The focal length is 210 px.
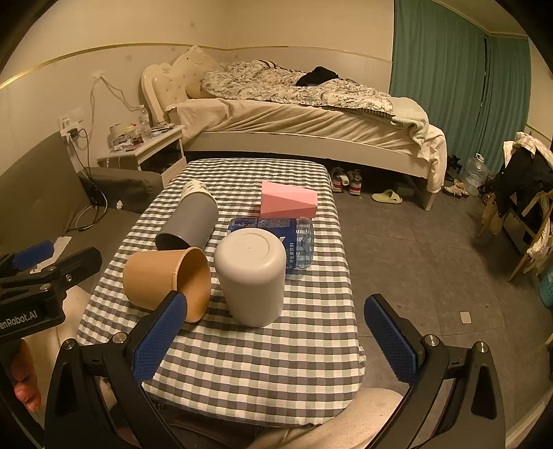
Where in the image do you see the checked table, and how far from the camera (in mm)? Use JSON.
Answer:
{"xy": [263, 366], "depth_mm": 198}

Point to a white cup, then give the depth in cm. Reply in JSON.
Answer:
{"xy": [252, 276], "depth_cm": 17.6}

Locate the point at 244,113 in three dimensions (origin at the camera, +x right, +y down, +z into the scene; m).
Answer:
(-0.196, -0.738, 1.180)

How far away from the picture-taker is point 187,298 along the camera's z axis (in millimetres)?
254

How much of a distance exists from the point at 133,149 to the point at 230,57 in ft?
7.086

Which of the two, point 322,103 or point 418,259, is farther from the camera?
point 322,103

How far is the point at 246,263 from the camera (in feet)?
0.595

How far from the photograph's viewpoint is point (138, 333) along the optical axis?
64 mm

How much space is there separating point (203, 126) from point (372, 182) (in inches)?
50.88

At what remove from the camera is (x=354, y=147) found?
3.848 feet

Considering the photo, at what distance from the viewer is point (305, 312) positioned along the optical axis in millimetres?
250

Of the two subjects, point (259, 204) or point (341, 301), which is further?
point (259, 204)

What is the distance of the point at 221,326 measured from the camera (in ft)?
0.765

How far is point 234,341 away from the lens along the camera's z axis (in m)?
0.219

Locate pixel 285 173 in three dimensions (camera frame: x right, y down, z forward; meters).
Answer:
(0.023, -0.144, 0.516)

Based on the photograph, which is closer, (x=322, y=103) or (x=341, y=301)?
(x=341, y=301)

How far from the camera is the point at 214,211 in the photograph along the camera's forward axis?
32.8 centimetres

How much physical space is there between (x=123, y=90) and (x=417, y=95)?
3103mm

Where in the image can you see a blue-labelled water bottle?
(299,245)

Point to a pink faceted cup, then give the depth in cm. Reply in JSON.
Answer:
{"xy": [289, 204], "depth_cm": 34.8}

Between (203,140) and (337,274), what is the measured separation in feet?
4.461
